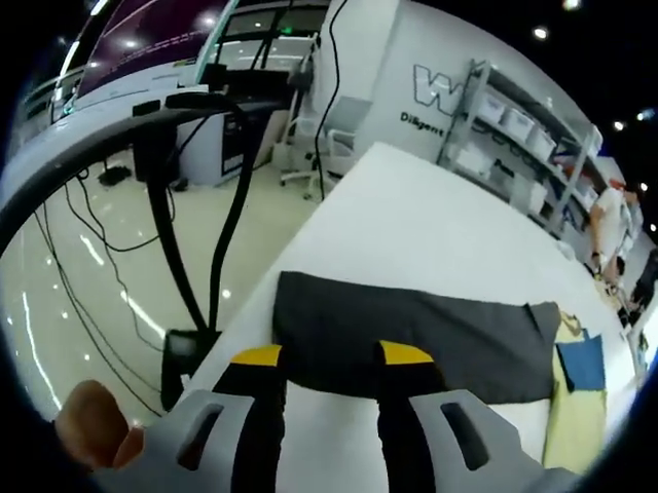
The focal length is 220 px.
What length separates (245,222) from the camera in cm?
146.1

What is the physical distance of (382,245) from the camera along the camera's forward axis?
24.2 cm

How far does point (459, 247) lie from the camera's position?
0.956 feet

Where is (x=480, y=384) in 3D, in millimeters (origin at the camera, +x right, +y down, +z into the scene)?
(121, 115, 122)

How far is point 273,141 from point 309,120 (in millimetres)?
449

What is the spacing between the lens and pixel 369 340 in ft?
0.471

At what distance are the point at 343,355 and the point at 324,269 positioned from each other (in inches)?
3.23

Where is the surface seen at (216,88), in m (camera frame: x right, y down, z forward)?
(-1.287, -1.725, 1.676)

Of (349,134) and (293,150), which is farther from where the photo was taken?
(293,150)

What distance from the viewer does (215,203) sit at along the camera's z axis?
5.030ft

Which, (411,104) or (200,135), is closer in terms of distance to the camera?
(200,135)

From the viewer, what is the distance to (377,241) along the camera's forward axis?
0.247 metres

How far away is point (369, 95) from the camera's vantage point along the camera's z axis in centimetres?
178.8

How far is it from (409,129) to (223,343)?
8.555ft

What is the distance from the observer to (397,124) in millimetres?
2129

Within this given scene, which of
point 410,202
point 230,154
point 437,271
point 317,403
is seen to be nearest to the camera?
point 317,403

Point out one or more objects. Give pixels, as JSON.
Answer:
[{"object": "shiny floor", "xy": [93, 268]}]

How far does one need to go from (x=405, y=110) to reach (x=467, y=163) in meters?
0.940
